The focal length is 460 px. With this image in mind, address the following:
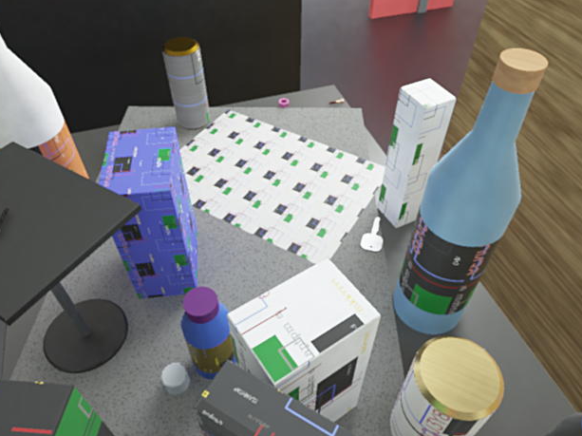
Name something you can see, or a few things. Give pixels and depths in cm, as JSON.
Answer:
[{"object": "cylinder", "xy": [175, 378], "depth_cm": 45.0}, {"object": "can", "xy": [446, 394], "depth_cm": 33.6}, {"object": "box", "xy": [309, 339], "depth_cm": 31.6}]

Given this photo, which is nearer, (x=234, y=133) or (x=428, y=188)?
(x=428, y=188)

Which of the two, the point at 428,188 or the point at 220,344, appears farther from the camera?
the point at 220,344

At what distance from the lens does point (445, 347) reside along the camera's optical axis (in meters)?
0.362

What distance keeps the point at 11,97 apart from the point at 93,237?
0.208 m

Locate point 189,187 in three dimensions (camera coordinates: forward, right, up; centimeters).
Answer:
(66.0, -14.4, 4.3)

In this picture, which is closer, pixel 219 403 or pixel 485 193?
pixel 219 403

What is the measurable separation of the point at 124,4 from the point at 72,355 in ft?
2.094

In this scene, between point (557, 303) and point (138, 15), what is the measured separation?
36.76 inches

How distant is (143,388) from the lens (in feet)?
1.519

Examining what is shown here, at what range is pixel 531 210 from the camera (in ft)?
2.823

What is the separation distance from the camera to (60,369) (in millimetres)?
471

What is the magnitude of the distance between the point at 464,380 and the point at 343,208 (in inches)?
12.72

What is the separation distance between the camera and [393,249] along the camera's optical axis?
0.586m

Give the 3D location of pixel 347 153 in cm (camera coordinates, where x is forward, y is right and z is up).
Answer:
(71.2, 8.6, 9.9)

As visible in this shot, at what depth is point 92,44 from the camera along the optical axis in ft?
2.834

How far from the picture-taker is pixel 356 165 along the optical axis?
693 mm

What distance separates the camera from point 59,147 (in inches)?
20.00
